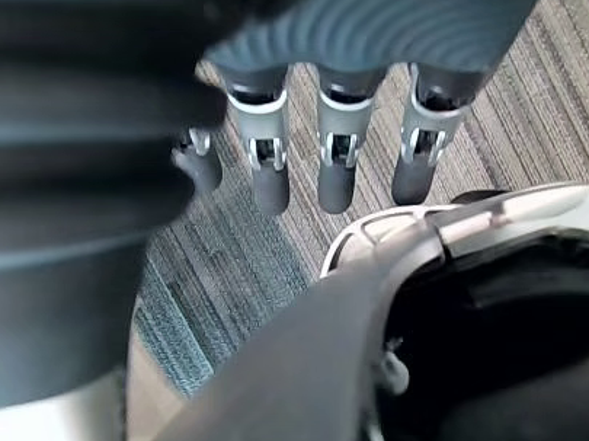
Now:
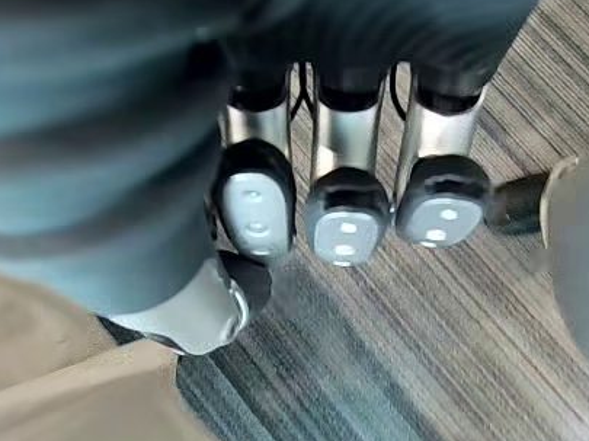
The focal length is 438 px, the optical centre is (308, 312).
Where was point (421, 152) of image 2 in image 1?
moved
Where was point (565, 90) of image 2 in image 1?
[540, 111]
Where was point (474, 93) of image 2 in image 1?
on the gripper
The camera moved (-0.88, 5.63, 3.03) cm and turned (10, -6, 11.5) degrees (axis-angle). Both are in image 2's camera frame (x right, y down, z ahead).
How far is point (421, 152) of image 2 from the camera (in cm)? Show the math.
In image 1: it moved, so can't triangulate
Estimated depth ~ 10.4 cm
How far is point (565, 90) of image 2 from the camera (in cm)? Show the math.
In image 1: (540, 111)
Lens distortion: small
Corrected for the turn = (540, 111) rotated by (-10, 6, -11.5) degrees = (545, 144)
Disparity in y = 144 - 90 = 54 px
Pixels from centre = 144 - 312 = -168 px
Depth = (focal length * move down - pixels from centre * move ahead) / disparity = (438 * 5.63 - (-168) * 3.03) / 54 = (2465.94 - (-509.04)) / 54 = 2974.98 / 54 = 55.1 cm
